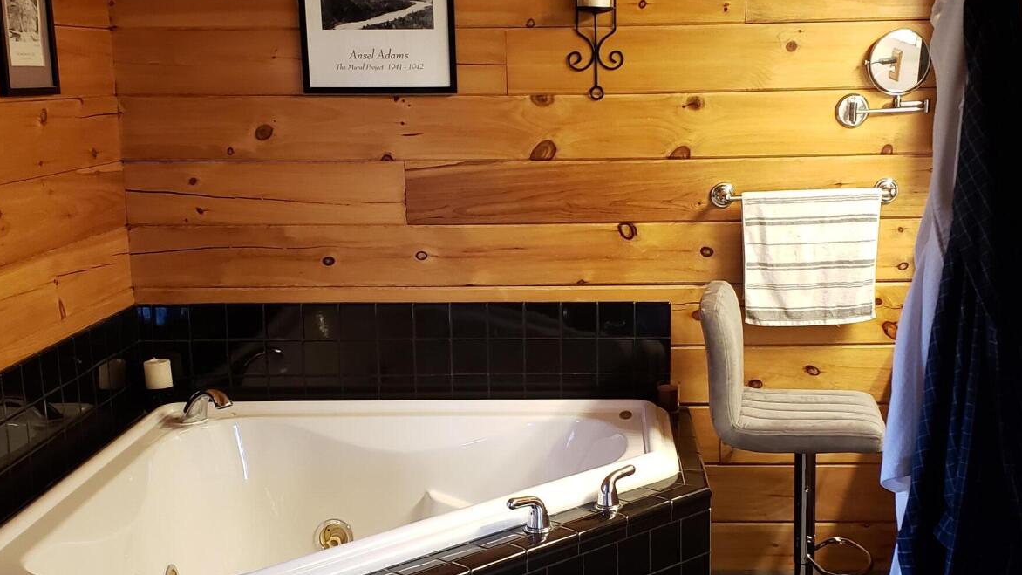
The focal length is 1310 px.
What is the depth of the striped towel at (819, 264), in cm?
375.5
